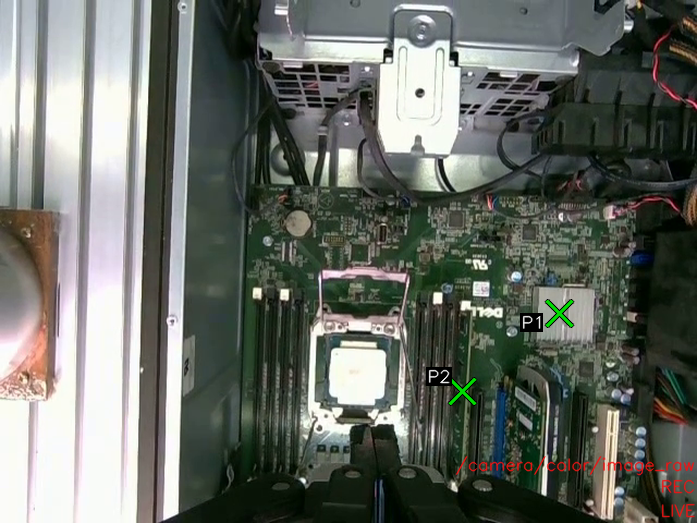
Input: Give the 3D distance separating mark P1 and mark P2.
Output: Approx. 3.8 in.
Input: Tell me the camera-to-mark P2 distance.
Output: Approx. 13.3 in.
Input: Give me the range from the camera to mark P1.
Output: Approx. 13.1 in.
